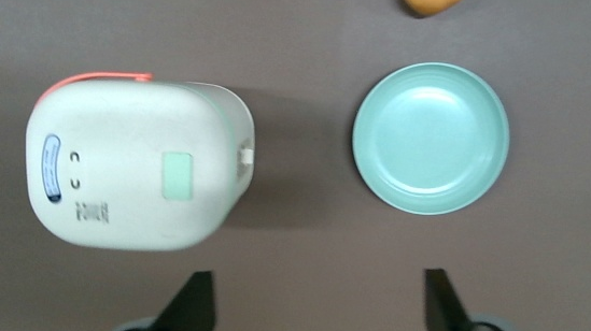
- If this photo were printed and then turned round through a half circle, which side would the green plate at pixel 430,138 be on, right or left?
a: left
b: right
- a
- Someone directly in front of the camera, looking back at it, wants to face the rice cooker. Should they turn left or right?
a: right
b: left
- a
